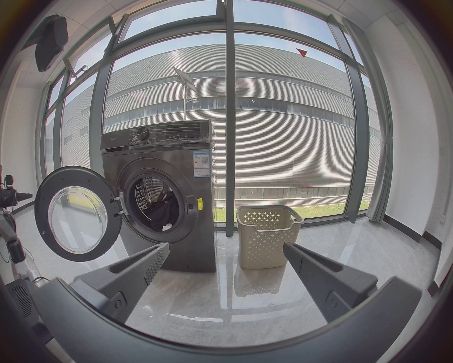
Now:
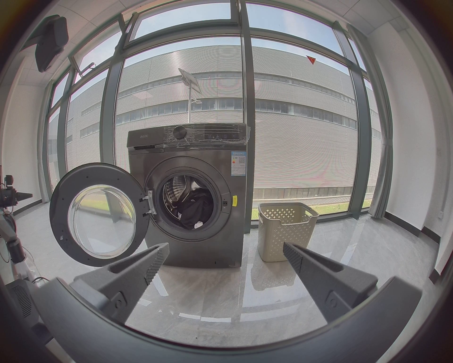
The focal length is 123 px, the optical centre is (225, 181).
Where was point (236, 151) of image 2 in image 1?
[198, 150]
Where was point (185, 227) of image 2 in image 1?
[154, 229]
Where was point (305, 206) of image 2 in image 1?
[290, 210]
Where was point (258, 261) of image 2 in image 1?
[237, 266]
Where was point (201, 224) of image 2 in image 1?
[170, 226]
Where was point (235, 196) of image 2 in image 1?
[200, 198]
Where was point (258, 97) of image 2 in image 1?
[241, 92]
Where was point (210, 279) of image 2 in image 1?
[183, 282]
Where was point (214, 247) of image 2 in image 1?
[184, 250]
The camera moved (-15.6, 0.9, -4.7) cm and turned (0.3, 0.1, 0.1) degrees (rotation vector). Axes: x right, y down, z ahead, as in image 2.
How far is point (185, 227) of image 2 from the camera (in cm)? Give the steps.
Same point in image 1: (154, 229)
Lens distortion: too large to triangulate
Depth ≈ 60.3 cm
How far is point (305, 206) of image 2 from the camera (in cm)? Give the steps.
Same point in image 1: (290, 210)
Lens distortion: too large to triangulate
Depth ≈ 80.6 cm
